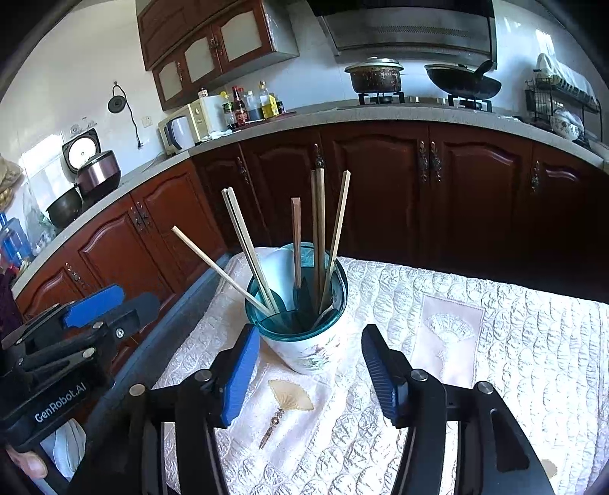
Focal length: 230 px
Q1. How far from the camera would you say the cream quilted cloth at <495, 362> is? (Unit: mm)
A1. 232 mm.

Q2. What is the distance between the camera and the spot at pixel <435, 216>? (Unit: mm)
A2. 784 mm.

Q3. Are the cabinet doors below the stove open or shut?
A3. They are shut.

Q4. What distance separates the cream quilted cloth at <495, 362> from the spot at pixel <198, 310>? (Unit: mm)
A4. 1339 mm.

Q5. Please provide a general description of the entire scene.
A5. The scene shows a kitchen viewed from above a table, where a container holds chopsticks and other utensils between black and blue gripper jaws. Behind it, a curved counter carries cookware, bottles and a dish rack, with a range hood and wall cabinets above.

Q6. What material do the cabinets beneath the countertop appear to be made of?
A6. They appear to be made of dark reddish-brown wood.

